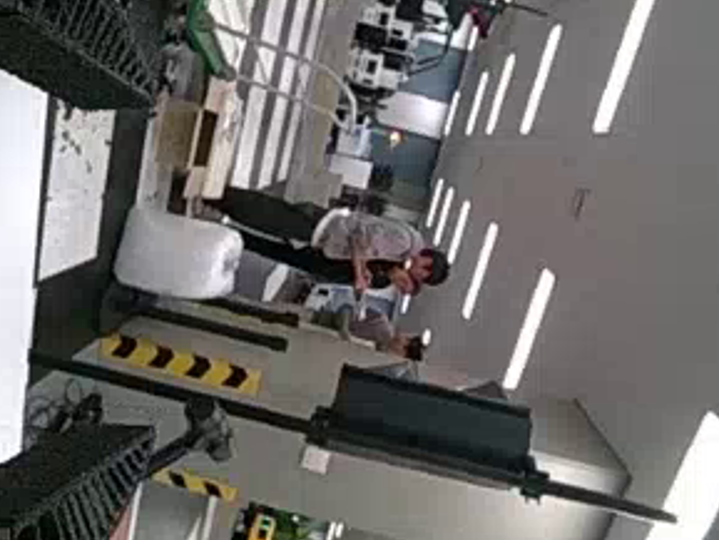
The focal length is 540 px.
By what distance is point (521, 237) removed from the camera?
5.684 meters

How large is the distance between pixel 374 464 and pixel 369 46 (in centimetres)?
775.3

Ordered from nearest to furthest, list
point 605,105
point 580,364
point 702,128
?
point 702,128 → point 580,364 → point 605,105

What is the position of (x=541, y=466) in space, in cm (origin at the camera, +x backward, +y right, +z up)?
(-262.4, 88.3, -95.8)

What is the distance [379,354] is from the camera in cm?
320.2

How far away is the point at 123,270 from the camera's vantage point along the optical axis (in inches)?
99.42

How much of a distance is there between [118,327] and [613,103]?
379.0 cm

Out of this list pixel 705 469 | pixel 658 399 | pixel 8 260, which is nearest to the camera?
pixel 8 260

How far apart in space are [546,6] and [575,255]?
4.691m

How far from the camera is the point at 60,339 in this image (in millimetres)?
2258

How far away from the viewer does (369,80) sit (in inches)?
351.48

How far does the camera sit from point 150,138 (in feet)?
8.553

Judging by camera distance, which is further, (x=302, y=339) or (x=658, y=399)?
(x=302, y=339)

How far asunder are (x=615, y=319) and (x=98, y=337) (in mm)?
2863

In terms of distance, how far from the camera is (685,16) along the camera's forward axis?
3.400 metres

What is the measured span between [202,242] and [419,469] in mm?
1391

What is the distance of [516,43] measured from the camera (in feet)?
27.732

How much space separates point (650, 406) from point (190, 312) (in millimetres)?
2432

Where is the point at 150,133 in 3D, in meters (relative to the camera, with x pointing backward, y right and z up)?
(-2.591, -1.009, 0.662)

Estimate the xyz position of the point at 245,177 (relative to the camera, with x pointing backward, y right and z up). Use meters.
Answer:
(-4.754, -1.009, 0.814)

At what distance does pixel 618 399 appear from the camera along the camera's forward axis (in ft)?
9.750

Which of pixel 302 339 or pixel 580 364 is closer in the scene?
pixel 302 339

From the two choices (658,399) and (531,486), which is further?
(658,399)
